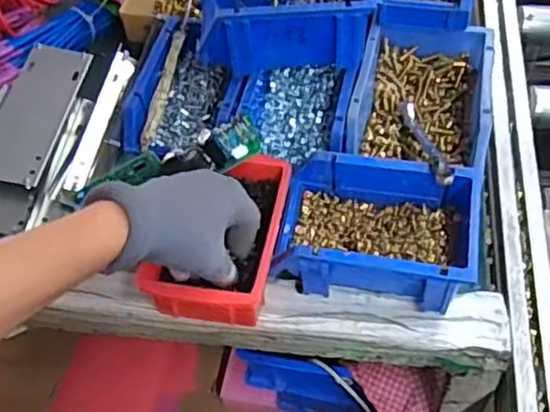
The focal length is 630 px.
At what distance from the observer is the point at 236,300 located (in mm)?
487

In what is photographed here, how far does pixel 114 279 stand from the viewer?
1.791 ft

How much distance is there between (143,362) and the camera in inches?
35.16

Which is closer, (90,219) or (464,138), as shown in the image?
(90,219)

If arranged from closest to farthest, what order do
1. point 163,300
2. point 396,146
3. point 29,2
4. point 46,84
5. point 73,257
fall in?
point 73,257, point 163,300, point 396,146, point 46,84, point 29,2

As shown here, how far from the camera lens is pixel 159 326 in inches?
20.74

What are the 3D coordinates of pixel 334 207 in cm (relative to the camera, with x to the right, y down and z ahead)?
(5.3, 0.1, 55.1)

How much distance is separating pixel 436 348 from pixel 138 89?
354 mm

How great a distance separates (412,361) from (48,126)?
0.413 metres

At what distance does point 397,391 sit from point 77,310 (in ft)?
1.062

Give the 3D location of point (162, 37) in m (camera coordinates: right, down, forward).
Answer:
(-0.113, -0.169, 0.632)

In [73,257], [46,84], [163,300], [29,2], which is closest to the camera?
[73,257]

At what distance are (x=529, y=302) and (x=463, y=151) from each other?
0.146 m

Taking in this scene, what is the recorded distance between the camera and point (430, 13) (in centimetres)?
59.5

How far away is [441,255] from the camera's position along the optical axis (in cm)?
50.0

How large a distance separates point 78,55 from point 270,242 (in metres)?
0.334

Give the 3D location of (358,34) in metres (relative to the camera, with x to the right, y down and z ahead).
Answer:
(0.074, -0.152, 0.549)

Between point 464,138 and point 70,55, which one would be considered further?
point 70,55

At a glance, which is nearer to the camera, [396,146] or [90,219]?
[90,219]

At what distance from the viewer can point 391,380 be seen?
0.643 metres

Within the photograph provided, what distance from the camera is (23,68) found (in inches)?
26.31

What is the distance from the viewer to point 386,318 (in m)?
0.506

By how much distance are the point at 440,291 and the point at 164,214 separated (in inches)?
8.61
